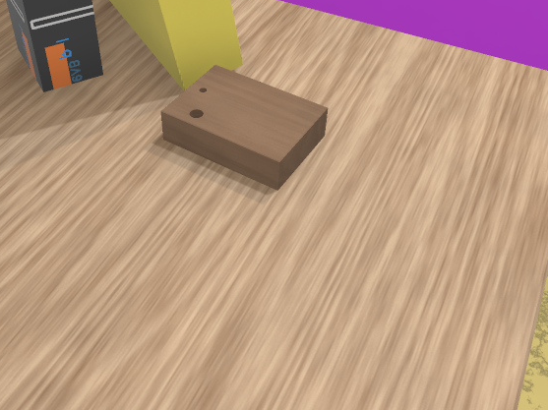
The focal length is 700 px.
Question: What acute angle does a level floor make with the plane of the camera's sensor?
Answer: 44°

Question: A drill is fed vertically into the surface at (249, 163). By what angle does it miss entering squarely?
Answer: 90°

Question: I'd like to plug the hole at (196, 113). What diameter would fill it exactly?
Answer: 9 millimeters

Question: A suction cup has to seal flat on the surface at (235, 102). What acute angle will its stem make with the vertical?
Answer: 0°

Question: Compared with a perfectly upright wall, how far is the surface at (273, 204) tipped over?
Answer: 90°

